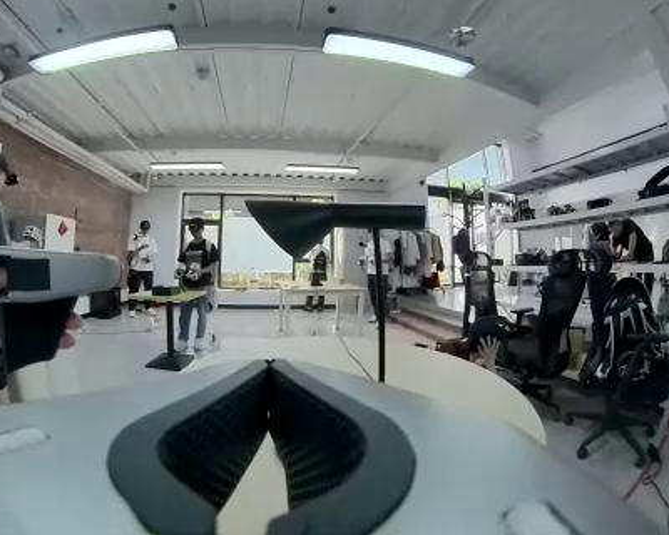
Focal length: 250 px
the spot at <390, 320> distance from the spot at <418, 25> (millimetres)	3434
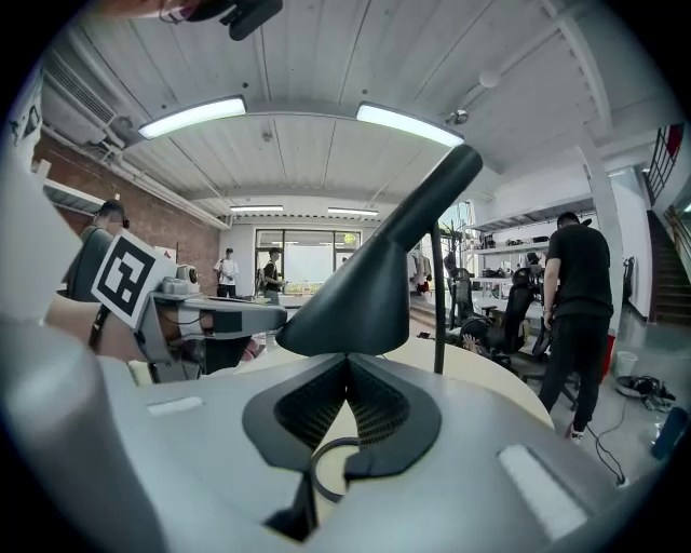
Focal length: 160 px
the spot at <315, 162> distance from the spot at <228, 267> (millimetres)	2605
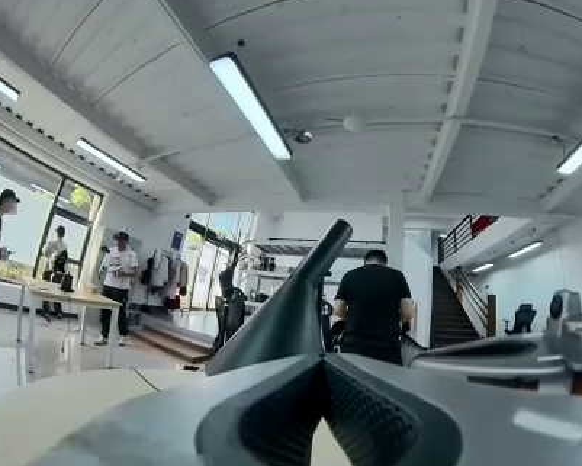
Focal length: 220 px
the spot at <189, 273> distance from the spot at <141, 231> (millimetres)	1319
